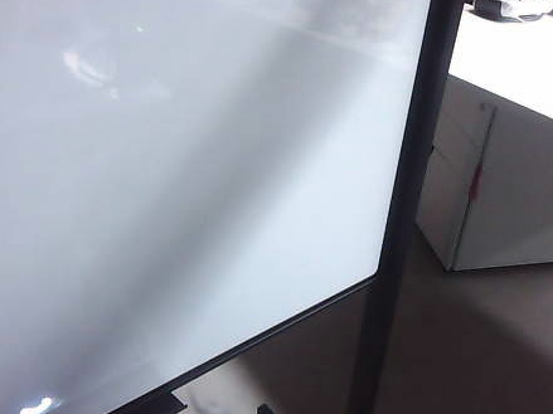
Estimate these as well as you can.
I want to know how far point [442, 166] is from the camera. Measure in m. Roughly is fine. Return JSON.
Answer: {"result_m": 1.74}
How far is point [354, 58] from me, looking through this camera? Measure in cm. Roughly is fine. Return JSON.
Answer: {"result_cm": 54}
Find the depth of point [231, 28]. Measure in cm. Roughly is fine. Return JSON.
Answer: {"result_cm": 44}
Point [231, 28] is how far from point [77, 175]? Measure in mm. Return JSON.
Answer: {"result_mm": 158}
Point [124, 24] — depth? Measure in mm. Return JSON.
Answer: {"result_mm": 385}
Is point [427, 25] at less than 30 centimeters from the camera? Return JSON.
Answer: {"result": false}
